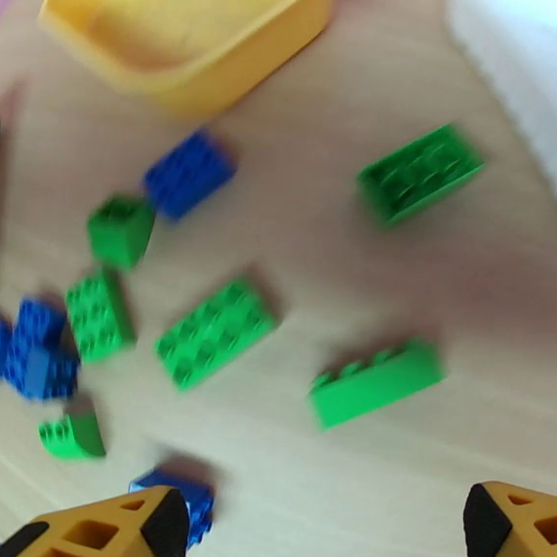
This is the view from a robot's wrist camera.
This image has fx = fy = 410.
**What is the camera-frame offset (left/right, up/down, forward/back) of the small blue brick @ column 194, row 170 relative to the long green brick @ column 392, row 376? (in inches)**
Left: 4.1 inches, up: 4.3 inches, forward: 1.2 inches

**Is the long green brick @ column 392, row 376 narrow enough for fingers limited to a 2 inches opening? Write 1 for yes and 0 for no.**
1

